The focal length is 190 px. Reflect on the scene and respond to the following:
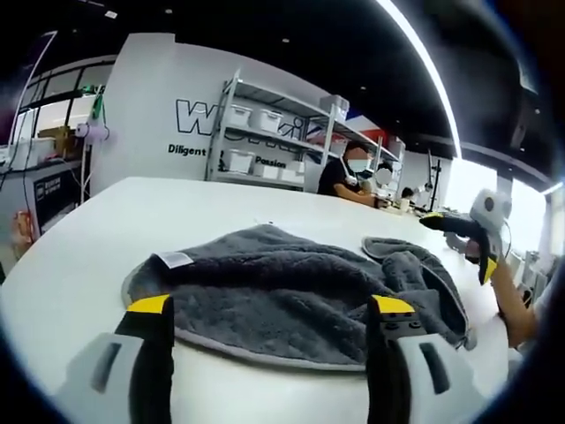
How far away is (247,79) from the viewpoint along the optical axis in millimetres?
2251

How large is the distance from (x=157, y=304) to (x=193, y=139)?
2.592 m

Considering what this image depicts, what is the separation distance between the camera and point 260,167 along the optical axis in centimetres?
239.7

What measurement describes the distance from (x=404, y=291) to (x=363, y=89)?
3.821m

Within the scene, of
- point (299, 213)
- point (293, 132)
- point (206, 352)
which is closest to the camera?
point (206, 352)

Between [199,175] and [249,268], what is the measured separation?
2.530 meters

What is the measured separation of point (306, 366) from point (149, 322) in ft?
0.353

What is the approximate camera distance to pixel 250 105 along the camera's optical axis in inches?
92.28

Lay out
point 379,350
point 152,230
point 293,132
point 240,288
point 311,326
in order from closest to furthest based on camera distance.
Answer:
point 379,350, point 311,326, point 240,288, point 152,230, point 293,132

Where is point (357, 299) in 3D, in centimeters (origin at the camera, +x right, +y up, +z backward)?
(8.4, -9.0, -16.7)

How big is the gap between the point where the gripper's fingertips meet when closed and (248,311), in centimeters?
4.6

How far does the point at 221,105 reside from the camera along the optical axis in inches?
86.02

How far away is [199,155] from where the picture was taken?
2.318 meters

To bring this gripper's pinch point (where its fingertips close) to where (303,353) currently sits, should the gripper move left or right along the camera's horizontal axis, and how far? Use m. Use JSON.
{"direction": "right", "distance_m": 0.023}

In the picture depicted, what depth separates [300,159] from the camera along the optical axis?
3130 millimetres

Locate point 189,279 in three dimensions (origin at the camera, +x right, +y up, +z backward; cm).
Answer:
(-8.5, -6.4, -16.1)

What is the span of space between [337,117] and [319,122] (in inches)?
19.17

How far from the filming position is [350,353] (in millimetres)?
109

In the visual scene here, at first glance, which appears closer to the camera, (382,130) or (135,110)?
(135,110)

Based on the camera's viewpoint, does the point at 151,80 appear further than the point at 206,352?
Yes

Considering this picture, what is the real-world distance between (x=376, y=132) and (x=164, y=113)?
4894mm

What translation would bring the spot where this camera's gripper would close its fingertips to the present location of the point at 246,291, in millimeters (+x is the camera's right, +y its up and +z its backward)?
(-26, -25, -46)

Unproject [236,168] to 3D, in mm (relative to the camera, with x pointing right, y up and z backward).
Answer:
(-494, 559, -2207)

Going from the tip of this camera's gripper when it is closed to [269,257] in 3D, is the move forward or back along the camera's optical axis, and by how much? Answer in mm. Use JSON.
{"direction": "forward", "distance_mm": 70}

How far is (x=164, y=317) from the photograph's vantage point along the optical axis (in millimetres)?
74

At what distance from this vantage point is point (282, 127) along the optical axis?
279.5 cm

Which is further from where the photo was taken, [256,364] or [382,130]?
[382,130]
